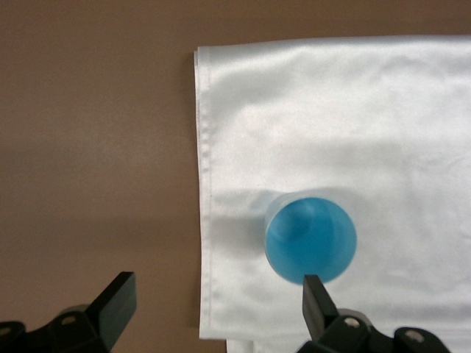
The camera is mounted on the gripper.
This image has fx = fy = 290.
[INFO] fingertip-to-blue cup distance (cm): 17.3
